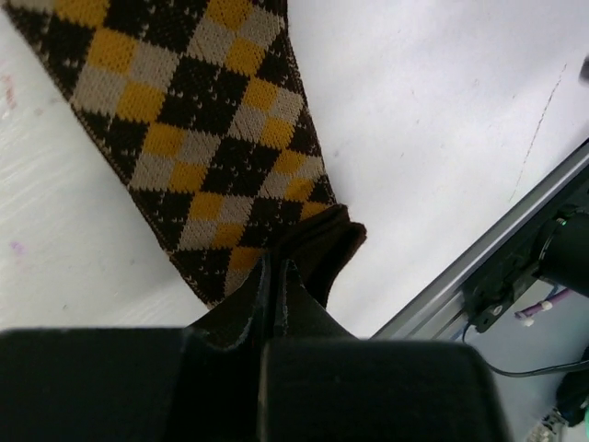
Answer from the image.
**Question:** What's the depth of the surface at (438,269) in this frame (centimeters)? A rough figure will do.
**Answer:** The surface at (438,269) sits about 26 cm away.

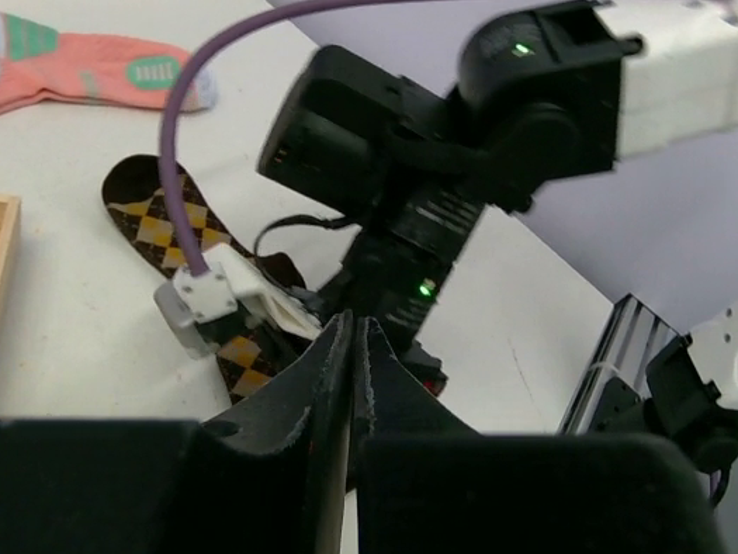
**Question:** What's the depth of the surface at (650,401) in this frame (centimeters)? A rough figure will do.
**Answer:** The surface at (650,401) sits about 48 cm away.

